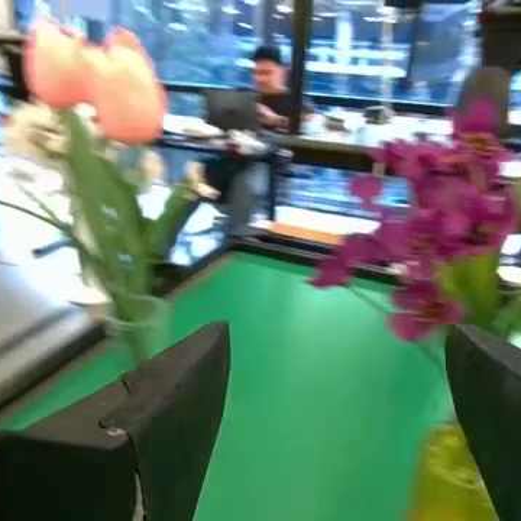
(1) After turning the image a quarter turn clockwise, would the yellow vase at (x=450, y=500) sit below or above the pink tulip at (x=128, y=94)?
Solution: Below.
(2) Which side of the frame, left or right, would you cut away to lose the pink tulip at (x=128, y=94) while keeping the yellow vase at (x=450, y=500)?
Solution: Left.
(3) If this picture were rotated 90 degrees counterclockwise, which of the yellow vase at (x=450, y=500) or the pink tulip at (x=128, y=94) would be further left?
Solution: The pink tulip.
